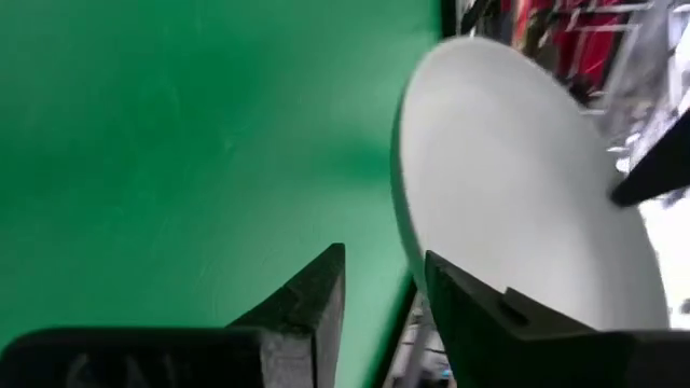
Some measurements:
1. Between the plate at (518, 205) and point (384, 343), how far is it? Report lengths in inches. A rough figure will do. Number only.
11
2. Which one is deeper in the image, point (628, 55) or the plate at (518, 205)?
point (628, 55)
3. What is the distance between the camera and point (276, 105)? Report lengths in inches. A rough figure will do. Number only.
7
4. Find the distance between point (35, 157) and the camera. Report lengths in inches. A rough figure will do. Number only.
4
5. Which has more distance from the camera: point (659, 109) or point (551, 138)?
point (659, 109)
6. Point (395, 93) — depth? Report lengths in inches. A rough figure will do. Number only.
12
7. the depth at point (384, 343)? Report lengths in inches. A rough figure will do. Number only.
17
